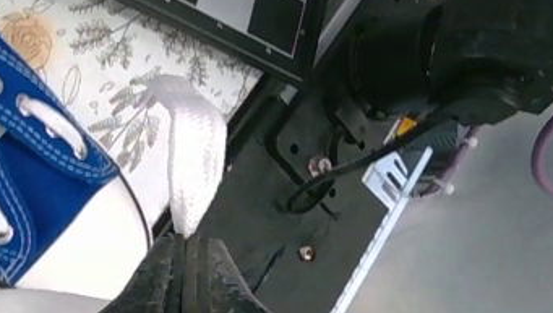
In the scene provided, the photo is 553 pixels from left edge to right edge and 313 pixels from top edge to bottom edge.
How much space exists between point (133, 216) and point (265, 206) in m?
0.11

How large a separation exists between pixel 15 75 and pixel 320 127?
0.686ft

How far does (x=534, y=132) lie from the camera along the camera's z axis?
598 millimetres

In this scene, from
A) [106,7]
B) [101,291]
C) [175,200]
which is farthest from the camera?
[106,7]

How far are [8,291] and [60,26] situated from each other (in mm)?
135

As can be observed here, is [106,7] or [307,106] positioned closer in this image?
[106,7]

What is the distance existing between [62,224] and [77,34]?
10.7cm

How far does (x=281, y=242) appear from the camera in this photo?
1.397ft

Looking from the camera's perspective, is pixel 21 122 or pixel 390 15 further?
pixel 390 15

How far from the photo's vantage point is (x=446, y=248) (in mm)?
524

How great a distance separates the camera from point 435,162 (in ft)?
1.70

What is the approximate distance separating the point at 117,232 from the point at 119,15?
0.12 metres

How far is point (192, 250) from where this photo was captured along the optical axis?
131 millimetres

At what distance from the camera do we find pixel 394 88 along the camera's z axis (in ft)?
1.42

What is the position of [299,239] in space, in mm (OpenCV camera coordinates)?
(13, 51, 434)

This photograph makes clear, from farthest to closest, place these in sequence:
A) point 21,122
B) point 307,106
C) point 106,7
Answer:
1. point 307,106
2. point 106,7
3. point 21,122

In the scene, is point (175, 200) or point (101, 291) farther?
point (101, 291)

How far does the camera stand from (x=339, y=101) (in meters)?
0.45

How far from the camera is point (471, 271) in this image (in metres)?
0.54

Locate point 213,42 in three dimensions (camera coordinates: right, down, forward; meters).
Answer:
(-0.036, -0.063, 0.387)

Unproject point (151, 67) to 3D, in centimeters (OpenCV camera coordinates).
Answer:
(-6.9, -4.9, 37.9)

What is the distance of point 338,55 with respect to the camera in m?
0.45

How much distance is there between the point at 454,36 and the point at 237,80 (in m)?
0.12
